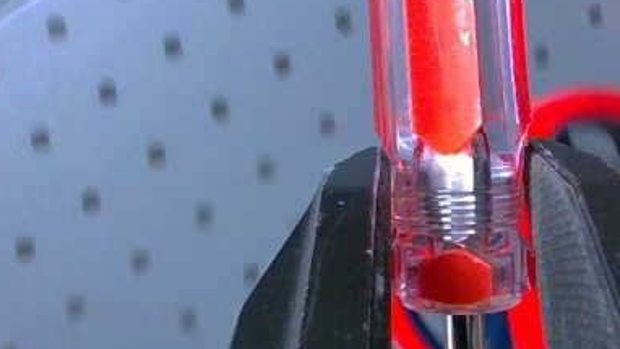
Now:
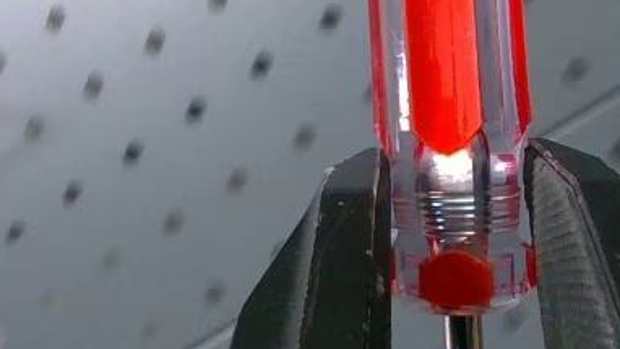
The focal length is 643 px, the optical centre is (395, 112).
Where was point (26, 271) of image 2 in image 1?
out of view
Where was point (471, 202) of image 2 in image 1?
moved
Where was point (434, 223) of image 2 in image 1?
moved
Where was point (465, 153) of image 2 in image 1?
moved
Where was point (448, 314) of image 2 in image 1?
on the gripper
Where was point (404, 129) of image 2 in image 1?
moved
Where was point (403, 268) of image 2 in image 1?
on the gripper
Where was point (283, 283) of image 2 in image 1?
on the gripper
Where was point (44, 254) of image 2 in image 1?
out of view
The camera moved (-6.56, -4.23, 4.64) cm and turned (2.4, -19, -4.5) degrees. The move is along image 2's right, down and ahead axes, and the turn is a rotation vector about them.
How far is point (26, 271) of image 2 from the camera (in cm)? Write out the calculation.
In image 1: out of view, so can't triangulate
Depth by eye ≈ 22.4 cm
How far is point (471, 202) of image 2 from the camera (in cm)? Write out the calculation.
In image 1: it moved, so can't triangulate
Depth by eye ≈ 9.9 cm
